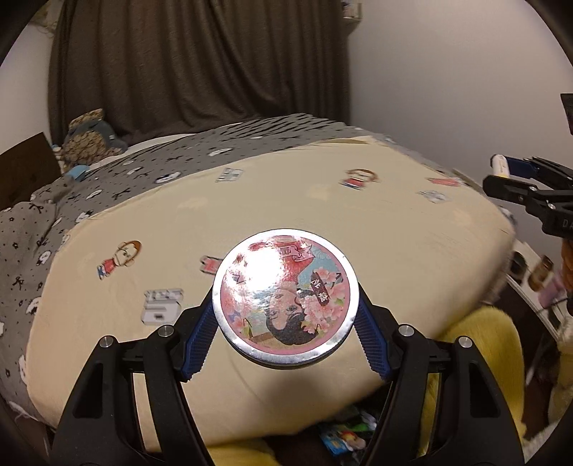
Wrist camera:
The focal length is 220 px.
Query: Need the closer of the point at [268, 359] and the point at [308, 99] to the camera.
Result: The point at [268, 359]
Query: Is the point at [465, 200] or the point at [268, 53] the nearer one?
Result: The point at [465, 200]
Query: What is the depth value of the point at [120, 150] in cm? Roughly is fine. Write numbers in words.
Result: One hundred sixteen centimetres
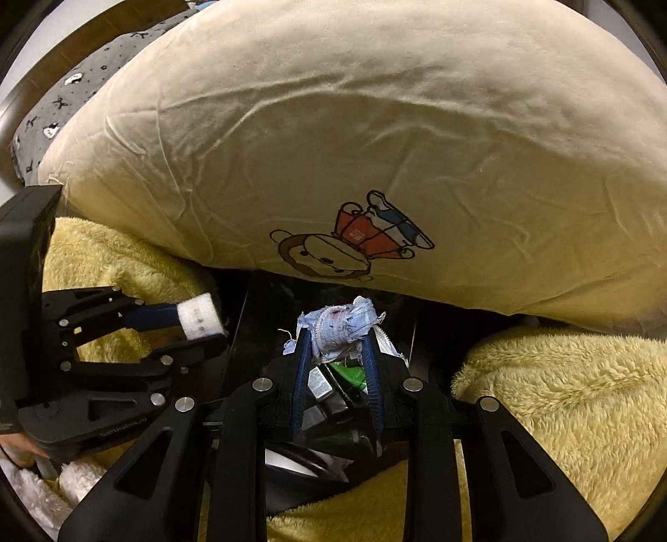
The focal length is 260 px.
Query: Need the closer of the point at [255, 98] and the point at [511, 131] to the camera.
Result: The point at [511, 131]
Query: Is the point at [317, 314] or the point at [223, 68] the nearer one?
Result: The point at [223, 68]
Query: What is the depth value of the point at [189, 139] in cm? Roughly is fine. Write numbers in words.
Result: Eleven centimetres
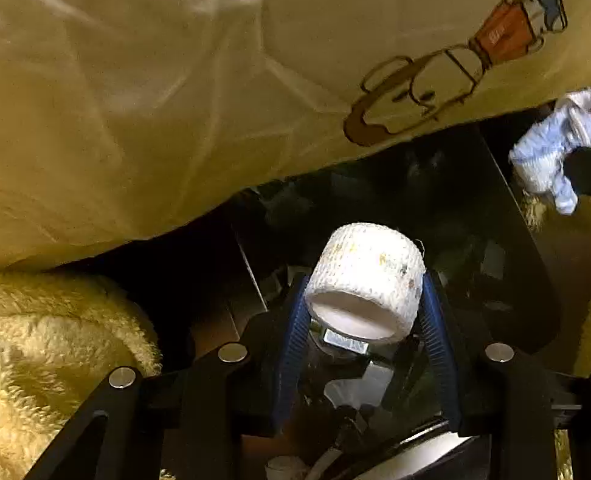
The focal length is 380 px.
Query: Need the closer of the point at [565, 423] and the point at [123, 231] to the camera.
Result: The point at [565, 423]
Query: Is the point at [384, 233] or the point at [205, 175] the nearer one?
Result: The point at [384, 233]
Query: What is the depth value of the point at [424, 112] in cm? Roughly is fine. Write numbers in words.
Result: Seventeen centimetres
